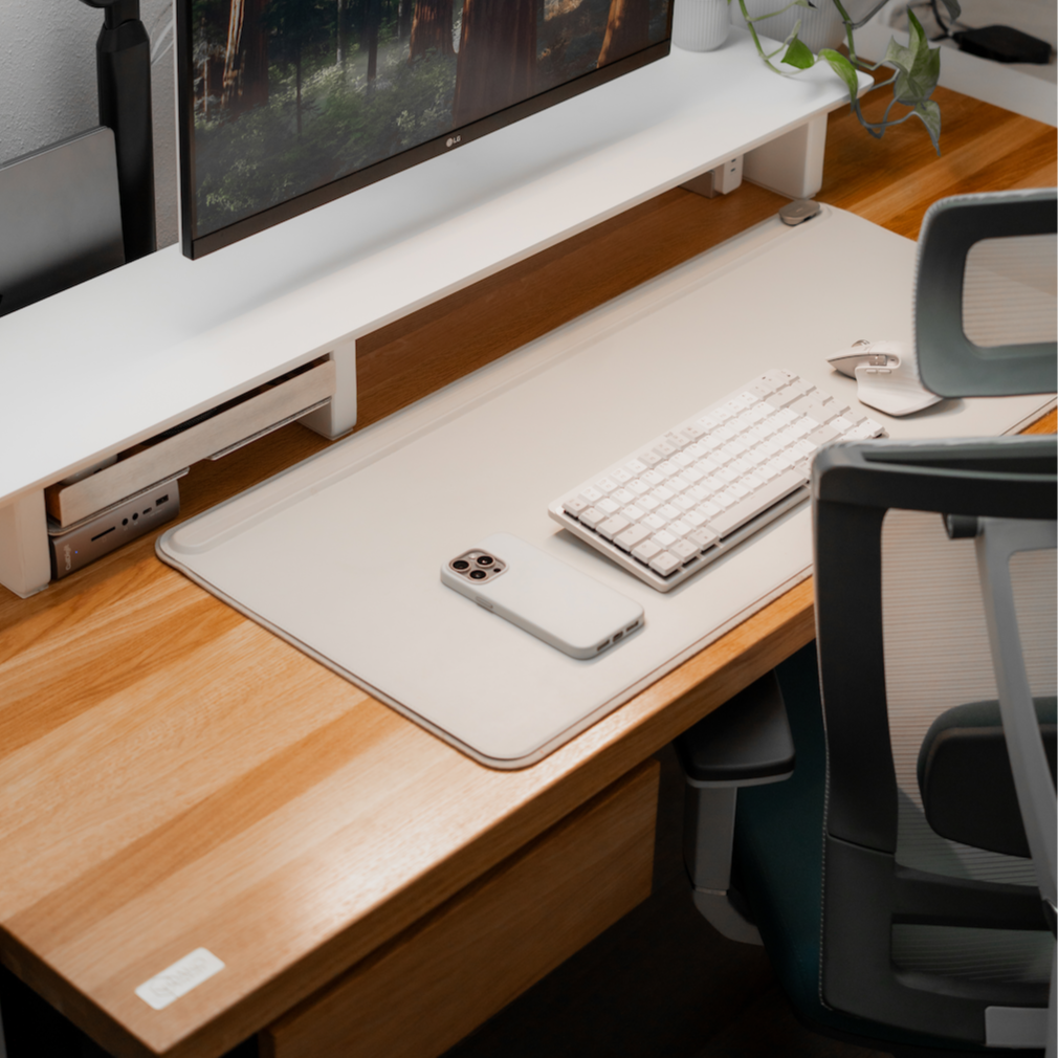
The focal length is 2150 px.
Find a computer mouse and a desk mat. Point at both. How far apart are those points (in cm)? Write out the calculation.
Computer mouse: at (884, 376), depth: about 183.5 cm
Desk mat: at (532, 449), depth: about 178.2 cm
Difference in the image plane: about 30.8 cm
Depth difference = 183.5 - 178.2 = 5.3 cm
Straight-line distance = sqrt(difference in the image plane^2 + depth difference^2) = sqrt(30.8^2 + 5.3^2) = 31.3 cm
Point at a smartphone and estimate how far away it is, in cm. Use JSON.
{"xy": [543, 596], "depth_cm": 161.9}
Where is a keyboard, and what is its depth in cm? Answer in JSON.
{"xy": [710, 478], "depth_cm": 172.4}
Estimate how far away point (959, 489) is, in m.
1.315
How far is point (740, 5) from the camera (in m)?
2.166
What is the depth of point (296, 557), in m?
1.673
